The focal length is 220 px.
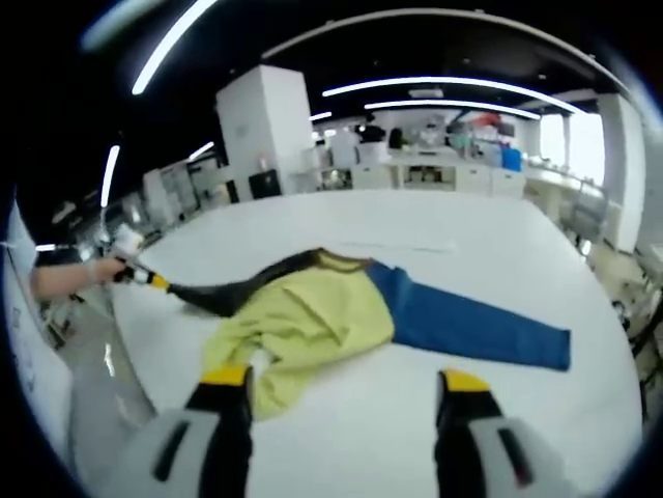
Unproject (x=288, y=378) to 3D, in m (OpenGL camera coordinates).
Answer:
(-0.067, -0.141, -0.249)

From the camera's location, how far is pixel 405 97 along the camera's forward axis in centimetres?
454.9

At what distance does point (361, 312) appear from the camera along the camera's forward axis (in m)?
0.35

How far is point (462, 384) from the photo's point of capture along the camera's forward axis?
3.05 inches

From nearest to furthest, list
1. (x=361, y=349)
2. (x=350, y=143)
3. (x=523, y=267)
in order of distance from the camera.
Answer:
(x=361, y=349) → (x=523, y=267) → (x=350, y=143)

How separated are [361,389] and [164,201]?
639.1cm

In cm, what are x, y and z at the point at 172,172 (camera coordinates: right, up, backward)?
(-459.5, 263.0, -415.3)

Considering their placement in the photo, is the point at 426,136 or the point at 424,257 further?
the point at 426,136

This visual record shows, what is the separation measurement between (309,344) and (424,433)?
0.20 meters

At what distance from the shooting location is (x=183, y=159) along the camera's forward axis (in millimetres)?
4288

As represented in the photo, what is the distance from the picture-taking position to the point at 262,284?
1.540 feet

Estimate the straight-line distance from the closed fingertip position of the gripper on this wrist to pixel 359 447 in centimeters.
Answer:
14.5

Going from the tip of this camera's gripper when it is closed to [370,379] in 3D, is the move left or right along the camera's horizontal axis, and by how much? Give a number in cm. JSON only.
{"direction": "right", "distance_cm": 2.6}

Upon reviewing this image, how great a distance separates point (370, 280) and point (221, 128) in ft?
11.69

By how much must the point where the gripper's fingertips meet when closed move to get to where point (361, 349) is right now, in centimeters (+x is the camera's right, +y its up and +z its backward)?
(1.5, -5.1, -14.7)

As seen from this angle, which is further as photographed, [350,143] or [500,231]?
[350,143]

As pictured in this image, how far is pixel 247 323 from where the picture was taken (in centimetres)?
35.9

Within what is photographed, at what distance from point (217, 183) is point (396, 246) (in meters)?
6.15

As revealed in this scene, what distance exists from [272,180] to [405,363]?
9.210 ft

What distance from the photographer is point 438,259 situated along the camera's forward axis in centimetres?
44.9

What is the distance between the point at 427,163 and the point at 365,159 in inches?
28.05

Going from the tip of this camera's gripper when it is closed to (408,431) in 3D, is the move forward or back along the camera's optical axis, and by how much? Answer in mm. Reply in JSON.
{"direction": "forward", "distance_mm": 54}

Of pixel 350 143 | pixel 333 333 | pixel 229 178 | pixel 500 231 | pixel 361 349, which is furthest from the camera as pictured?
pixel 229 178

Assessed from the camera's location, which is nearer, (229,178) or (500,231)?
(500,231)

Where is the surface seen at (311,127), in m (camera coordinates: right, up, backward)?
(-0.480, 2.302, -2.954)

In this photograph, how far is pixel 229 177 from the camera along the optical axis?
3007 millimetres

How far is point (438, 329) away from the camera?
0.29 m
